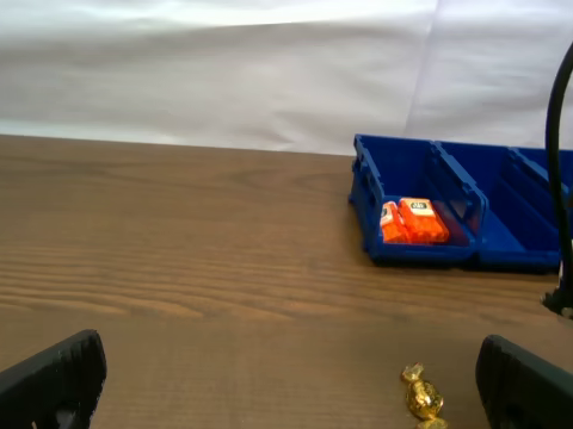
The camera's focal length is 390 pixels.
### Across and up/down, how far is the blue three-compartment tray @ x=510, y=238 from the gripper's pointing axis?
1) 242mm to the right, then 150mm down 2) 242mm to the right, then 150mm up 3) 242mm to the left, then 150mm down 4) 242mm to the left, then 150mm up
1) 242mm to the right, then 150mm down

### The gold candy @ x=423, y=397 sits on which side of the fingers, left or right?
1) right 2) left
1) right

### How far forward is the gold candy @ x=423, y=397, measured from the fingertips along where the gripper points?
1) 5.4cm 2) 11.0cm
2) 11.0cm

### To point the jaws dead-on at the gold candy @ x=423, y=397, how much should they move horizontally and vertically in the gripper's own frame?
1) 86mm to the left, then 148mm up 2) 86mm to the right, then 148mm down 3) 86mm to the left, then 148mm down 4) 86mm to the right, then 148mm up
2) 86mm to the right, then 148mm down

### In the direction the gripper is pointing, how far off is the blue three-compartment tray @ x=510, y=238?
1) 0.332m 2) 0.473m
1) 0.332m

